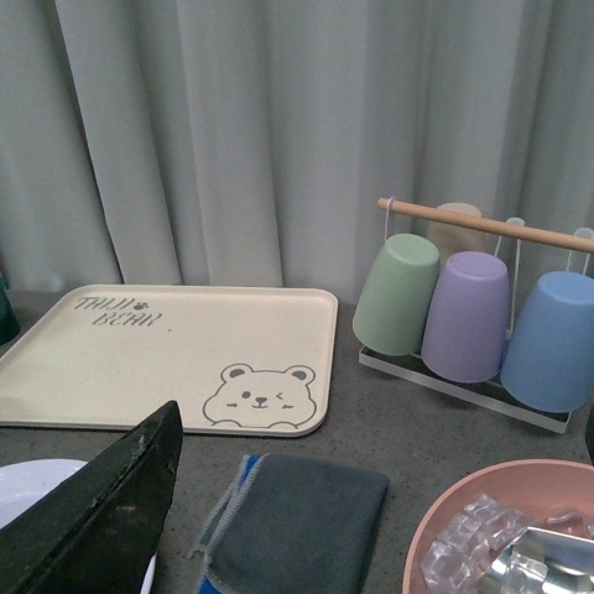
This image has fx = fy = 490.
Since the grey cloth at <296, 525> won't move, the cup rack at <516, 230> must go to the left in the image to meet it.
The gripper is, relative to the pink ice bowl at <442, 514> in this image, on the left.
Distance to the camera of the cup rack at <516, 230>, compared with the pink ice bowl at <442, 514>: farther.
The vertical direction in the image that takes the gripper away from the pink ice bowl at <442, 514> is up.
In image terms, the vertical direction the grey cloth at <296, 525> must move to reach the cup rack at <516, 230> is up.
